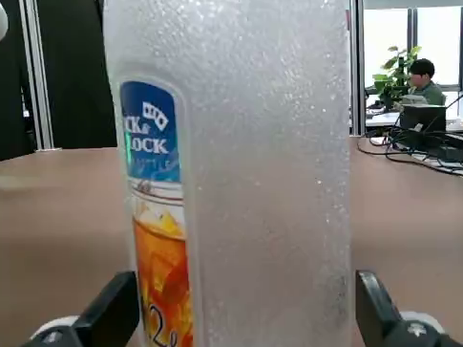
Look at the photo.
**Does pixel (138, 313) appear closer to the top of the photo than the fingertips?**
No.

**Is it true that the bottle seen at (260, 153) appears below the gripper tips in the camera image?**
No.

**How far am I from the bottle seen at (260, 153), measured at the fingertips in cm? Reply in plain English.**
The separation between the fingertips and the bottle seen at (260, 153) measures 6.6 centimetres.

